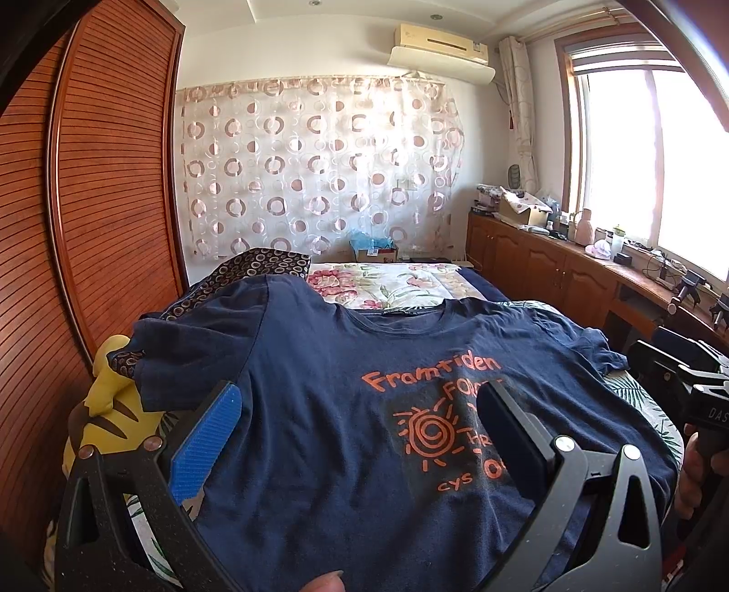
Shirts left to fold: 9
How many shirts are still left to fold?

There are 9 shirts left to fold.

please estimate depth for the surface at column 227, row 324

28.2 centimeters.

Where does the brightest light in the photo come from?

The brightest light comes through the window on the right, which looks washed out.

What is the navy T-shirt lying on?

The navy T-shirt is spread out on the bed.

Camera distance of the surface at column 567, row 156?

131.7 centimeters.

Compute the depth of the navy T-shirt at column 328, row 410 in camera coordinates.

27.5 centimeters.

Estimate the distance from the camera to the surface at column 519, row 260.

160.1 centimeters.

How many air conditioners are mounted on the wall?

There is one air conditioner on the wall.

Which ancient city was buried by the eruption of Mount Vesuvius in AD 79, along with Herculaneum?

Pompeii

